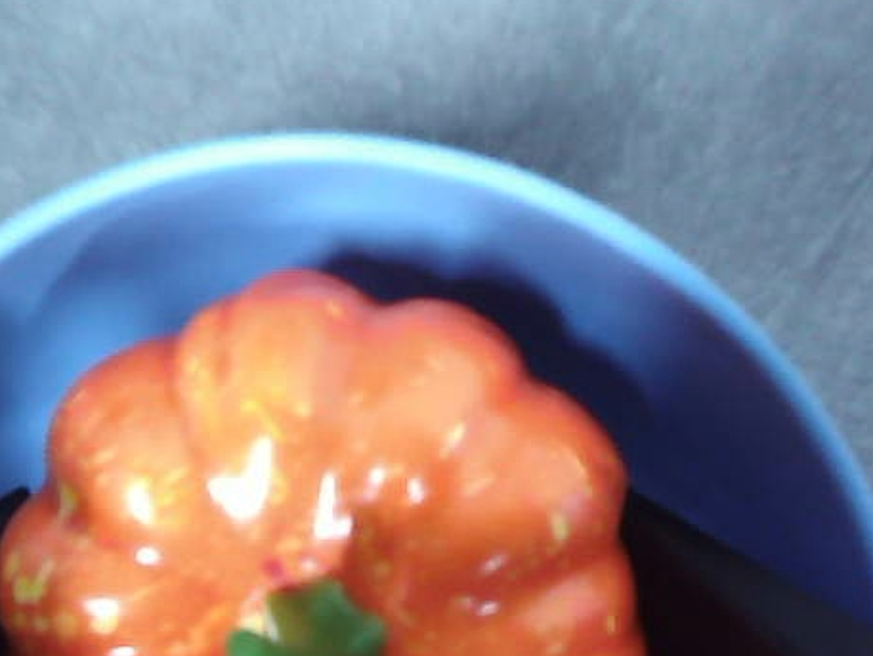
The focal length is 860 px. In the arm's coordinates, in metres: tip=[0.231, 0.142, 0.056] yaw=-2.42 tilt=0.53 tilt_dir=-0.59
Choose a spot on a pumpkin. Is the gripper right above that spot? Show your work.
Pumpkin: pixel (319, 521)
Going straight down, the gripper lands at: (323, 514)
Error right in the image ≈ 0.005 m
Error up in the image ≈ 0.002 m
Image right, in the arm's axes = (cos(yaw), sin(yaw)) = (cos(-2.42), sin(-2.42)) = (-0.751, -0.661)
Image up, in the arm's axes = (-sin(yaw), cos(yaw)) = (0.661, -0.751)
Move = error right × image right + error up × image up = 0.005 × (-0.751, -0.661) + 0.002 × (0.661, -0.751) = (-0.002, -0.005) m
New position = tip + move = (0.231, 0.142) + (-0.002, -0.005) = (0.229, 0.137) m
Distance to move = √((-0.002)² + (-0.005)²) = 0.005 m
Lined up (within 0.02 m)? 0.005 < 0.02, so yes
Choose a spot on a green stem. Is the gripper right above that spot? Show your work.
Green stem: pixel (312, 643)
Going straight down, the gripper lands at: (323, 514)
Error right in the image ≈ 0.003 m
Error up in the image ≈ -0.010 m
Image right, in the arm's axes = (cos(yaw), sin(yaw)) = (cos(-2.42), sin(-2.42)) = (-0.751, -0.661)
Image up, in the arm's axes = (-sin(yaw), cos(yaw)) = (0.661, -0.751)
Move = error right × image right + error up × image up = 0.003 × (-0.751, -0.661) + (-0.010) × (0.661, -0.751) = (-0.009, 0.006) m
New position = tip + move = (0.231, 0.142) + (-0.009, 0.006) = (0.222, 0.148) m
Distance to move = √((-0.009)² + 0.006²) = 0.011 m
Lined up (within 0.02 m)? 0.011 < 0.02, so yes
